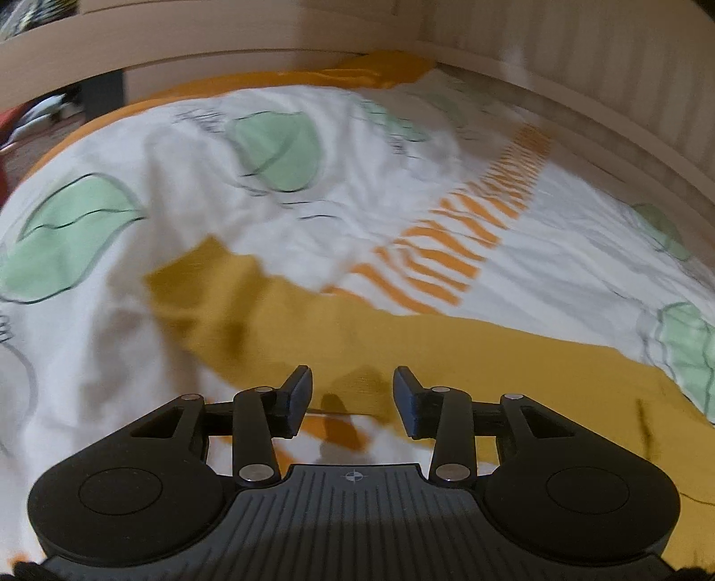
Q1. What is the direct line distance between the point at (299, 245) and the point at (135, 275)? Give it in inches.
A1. 5.2 in.

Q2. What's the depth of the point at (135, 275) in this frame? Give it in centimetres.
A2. 15.7 cm.

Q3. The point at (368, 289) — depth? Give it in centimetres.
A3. 25.0 cm.

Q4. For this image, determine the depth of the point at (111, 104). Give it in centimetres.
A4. 32.0 cm.

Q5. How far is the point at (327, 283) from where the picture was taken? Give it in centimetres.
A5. 24.3 cm.

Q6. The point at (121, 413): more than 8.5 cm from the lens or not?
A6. Yes.

